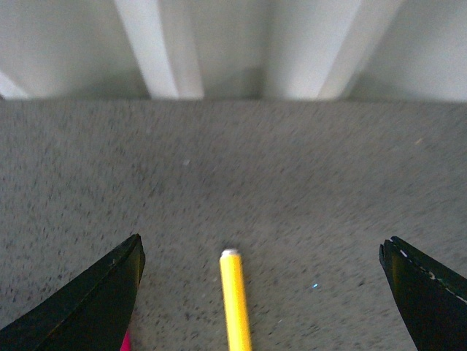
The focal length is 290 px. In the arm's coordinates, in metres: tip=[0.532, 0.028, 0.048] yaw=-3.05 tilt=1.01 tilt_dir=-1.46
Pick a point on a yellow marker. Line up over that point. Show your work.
Yellow marker: at (238, 338)
Where the gripper would land: (246, 293)
Gap right in the image: about -0.006 m
Gap up in the image: about -0.031 m
Image right, in the arm's axes = (cos(yaw), sin(yaw)) = (cos(-3.05), sin(-3.05)) = (-0.996, -0.091)
Image up, in the arm's axes = (-sin(yaw), cos(yaw)) = (0.091, -0.996)
Move = gap right * image right + gap up * image up = -0.006 * (-0.996, -0.091) + (-0.031) * (0.091, -0.996) = (0.003, 0.031) m
Target = tip + move = (0.532, 0.028) + (0.003, 0.031) = (0.535, 0.059) m
Length of the move = sqrt(0.003^2 + 0.031^2) = 0.031 m
Lined up already (within 0.02 m)? 0.031 >= 0.02, so no
